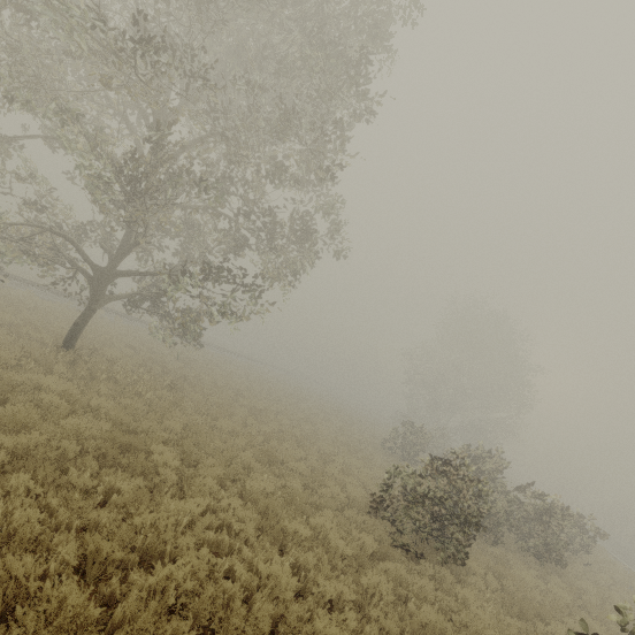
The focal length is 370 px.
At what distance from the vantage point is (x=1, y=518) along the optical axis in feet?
14.7

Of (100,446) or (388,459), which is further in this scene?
(388,459)

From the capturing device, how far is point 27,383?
9.03 m

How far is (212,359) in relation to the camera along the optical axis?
3167 cm

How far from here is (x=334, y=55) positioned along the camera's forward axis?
11.2 metres

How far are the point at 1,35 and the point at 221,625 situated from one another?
14.6 metres

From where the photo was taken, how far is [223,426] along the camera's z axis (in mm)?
12760

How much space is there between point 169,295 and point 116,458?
6.26 meters

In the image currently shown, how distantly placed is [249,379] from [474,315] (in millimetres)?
27963

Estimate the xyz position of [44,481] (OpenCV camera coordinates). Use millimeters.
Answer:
(-4435, 2674, 5635)

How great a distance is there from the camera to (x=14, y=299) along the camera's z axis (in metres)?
18.6

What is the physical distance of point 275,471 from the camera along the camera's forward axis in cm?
1117

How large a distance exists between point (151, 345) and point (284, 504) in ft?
58.4

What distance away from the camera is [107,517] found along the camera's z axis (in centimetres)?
562

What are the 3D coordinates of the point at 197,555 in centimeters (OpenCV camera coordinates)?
(-192, 380, 558)

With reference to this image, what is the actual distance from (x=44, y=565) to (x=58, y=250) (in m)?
13.5

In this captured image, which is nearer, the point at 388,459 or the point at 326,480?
the point at 326,480

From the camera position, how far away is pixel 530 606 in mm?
9268

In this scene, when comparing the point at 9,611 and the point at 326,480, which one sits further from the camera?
the point at 326,480

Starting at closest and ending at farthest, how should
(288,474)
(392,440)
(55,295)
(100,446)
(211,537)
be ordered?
(211,537) → (100,446) → (288,474) → (392,440) → (55,295)

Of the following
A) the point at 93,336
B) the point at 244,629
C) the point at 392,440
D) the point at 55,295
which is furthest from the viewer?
the point at 55,295
